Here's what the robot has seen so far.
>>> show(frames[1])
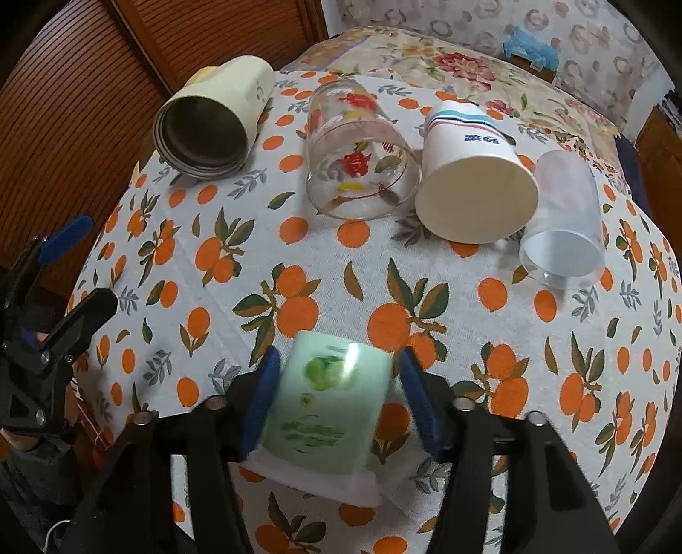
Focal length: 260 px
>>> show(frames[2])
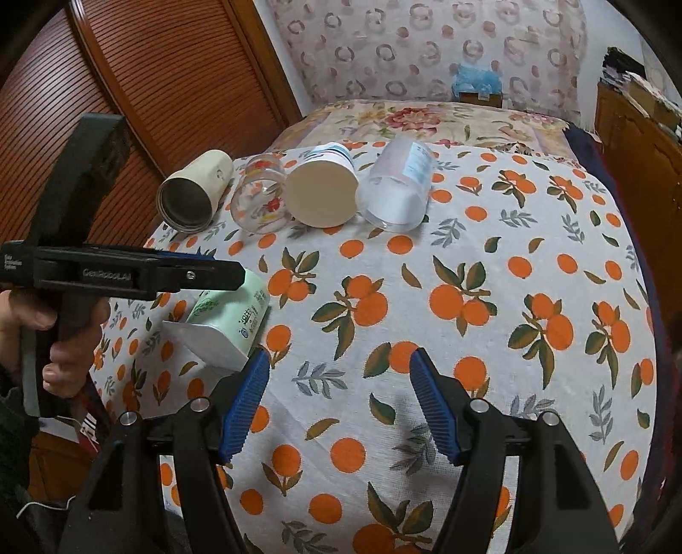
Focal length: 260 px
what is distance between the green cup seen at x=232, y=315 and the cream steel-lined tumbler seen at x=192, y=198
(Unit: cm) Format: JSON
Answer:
{"result_cm": 28.5}
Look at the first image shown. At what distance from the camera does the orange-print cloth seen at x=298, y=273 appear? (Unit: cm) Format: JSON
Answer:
{"result_cm": 16.5}
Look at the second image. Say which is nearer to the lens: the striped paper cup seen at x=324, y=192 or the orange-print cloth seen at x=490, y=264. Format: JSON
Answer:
{"result": "orange-print cloth"}
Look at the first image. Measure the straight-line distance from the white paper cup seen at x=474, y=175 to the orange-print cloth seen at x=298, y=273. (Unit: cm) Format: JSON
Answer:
{"result_cm": 11.7}
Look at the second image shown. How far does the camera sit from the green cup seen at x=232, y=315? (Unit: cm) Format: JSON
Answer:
{"result_cm": 16.3}
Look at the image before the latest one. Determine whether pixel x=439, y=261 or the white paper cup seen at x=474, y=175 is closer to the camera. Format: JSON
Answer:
{"result": "white paper cup seen at x=474, y=175"}
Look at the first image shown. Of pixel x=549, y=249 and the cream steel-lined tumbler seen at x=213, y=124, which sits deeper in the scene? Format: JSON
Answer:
{"result": "cream steel-lined tumbler seen at x=213, y=124"}
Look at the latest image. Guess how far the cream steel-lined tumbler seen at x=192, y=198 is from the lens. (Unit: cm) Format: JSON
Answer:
{"result_cm": 34.2}
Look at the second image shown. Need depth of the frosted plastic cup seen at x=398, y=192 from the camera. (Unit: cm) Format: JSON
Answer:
{"result_cm": 21.8}
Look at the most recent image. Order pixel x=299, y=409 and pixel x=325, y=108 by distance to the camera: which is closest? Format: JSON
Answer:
{"result": "pixel x=299, y=409"}
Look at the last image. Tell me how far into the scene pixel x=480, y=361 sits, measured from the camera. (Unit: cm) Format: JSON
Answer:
{"result_cm": 14.3}
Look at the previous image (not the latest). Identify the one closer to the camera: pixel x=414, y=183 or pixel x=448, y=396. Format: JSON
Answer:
{"result": "pixel x=448, y=396"}
